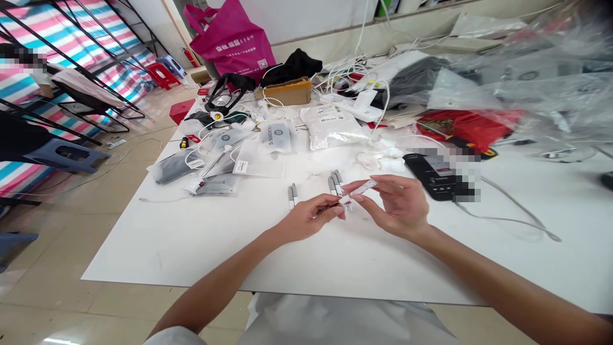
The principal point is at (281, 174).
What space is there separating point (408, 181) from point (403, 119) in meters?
0.402

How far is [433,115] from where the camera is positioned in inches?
17.14

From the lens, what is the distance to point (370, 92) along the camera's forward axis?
45.9cm

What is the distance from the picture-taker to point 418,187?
190 mm

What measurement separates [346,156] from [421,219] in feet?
0.923

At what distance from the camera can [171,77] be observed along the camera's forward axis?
2976 mm

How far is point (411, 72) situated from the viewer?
1.474 feet

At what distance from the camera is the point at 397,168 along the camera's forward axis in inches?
15.33

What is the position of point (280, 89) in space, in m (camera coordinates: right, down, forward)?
(-0.003, -0.422, 0.561)

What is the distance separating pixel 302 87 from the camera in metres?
0.546

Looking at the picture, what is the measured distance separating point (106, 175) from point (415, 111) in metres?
2.710

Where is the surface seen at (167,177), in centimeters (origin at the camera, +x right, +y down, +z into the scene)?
(-37.2, 1.3, 48.9)

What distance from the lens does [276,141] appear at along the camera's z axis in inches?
18.84

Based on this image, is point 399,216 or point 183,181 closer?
point 399,216

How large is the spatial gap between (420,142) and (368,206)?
0.373 metres

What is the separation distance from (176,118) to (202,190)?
141.8cm

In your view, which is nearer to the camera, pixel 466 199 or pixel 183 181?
pixel 466 199

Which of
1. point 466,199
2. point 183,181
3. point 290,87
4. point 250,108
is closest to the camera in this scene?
point 466,199

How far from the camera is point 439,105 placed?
398mm

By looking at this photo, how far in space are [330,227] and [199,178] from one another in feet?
1.270

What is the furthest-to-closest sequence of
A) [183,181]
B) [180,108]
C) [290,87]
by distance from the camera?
[180,108]
[290,87]
[183,181]

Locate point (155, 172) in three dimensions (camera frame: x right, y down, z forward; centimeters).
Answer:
(-42.9, -1.0, 51.0)

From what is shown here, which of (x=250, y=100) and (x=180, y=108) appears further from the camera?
(x=180, y=108)
